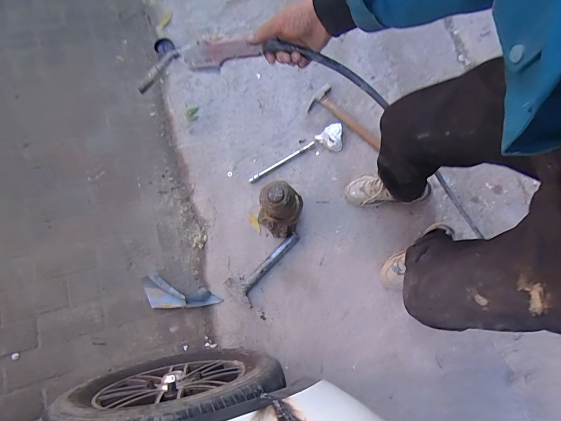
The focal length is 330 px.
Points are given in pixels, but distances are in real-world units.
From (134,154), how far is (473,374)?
4.396ft

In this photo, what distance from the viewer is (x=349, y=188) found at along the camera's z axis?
111.2 centimetres

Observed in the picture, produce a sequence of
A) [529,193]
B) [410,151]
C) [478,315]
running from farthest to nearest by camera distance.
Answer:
[529,193]
[410,151]
[478,315]

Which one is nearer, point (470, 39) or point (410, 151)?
point (410, 151)

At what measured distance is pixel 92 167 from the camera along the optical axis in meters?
1.17

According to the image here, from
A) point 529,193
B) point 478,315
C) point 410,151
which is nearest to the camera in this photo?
point 478,315

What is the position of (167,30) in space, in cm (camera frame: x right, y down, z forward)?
(-45.5, -72.5, 131.9)

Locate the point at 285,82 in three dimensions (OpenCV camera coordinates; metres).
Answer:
(0.019, -0.485, 1.240)

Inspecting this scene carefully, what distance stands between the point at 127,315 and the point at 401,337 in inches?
34.68

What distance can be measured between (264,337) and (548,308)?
0.80 metres

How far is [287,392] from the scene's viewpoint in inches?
22.17

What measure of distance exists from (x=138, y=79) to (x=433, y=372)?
4.716 ft

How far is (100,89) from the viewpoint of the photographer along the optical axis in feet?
3.98

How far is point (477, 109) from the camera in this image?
21.17 inches

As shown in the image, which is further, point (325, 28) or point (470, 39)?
point (470, 39)

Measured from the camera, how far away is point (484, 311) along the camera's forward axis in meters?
0.52

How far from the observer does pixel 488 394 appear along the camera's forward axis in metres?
0.97

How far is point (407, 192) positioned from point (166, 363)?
858 millimetres

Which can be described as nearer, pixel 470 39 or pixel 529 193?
pixel 529 193

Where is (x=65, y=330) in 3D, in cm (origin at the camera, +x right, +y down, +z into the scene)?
(-68.3, 38.1, 103.7)

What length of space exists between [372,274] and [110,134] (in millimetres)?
1058

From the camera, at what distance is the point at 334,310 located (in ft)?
3.49

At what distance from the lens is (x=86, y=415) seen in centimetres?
59.4
